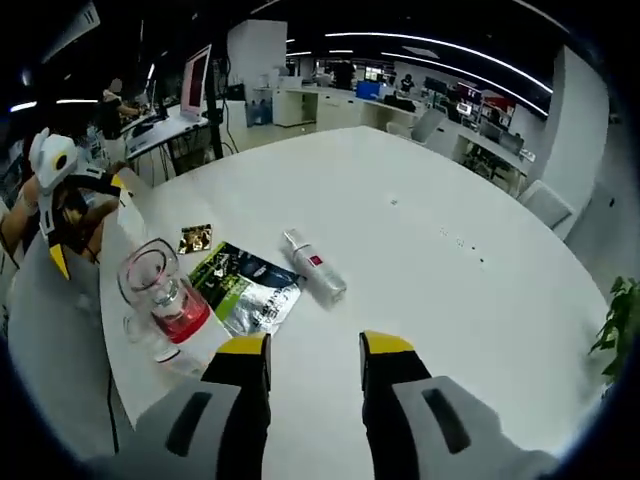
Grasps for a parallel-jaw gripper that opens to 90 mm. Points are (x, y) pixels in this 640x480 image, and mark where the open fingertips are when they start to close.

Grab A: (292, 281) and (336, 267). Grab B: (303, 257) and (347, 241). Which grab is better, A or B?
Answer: A

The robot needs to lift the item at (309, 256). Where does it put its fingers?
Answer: [[283, 276], [331, 257]]

